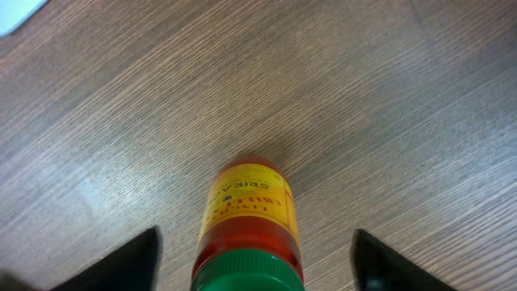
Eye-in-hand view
vertical offset of the small orange-red sauce bottle at (248, 243) from the tool axis in the gripper frame? Use a full sentence.
Seen from the wrist camera, the small orange-red sauce bottle at (248, 243) sits off the gripper axis vertically, at 0.008 m down.
From the jaws, how far left or right is the small orange-red sauce bottle at (248, 243)? Use a full sentence.
With respect to the gripper tips, the lateral displacement of the small orange-red sauce bottle at (248, 243) is 0.003 m left.
